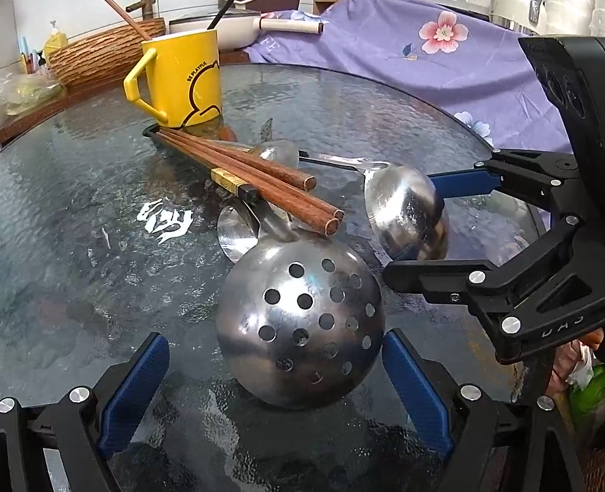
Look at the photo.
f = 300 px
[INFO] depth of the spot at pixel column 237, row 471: 0.083 m.
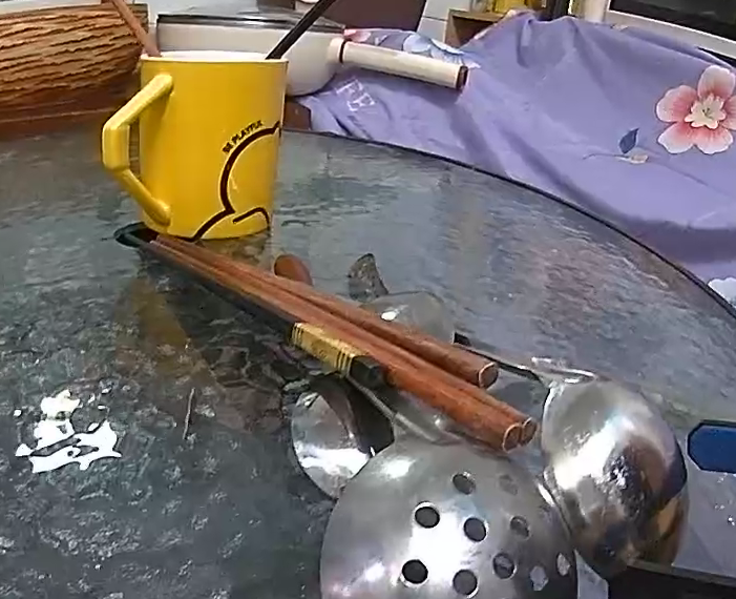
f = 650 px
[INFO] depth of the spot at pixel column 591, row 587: 0.164 m.
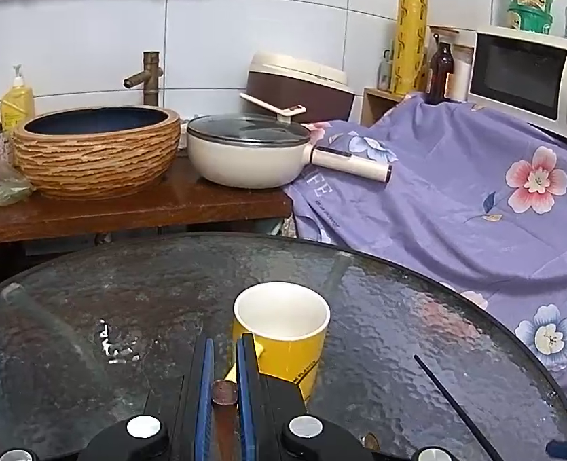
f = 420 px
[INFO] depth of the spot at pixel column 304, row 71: 1.044 m.
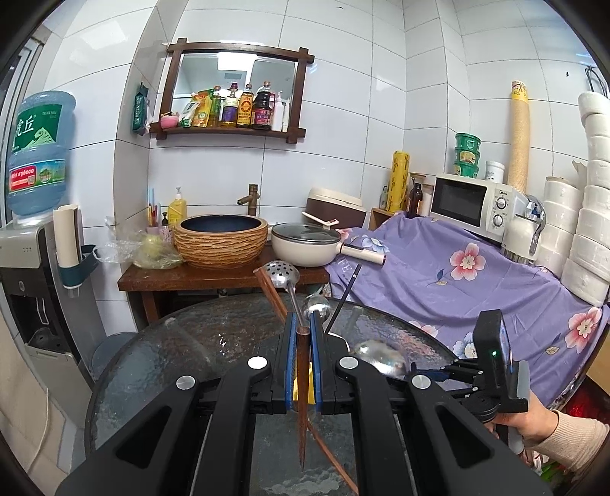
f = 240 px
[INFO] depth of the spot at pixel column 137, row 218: 0.817 m.
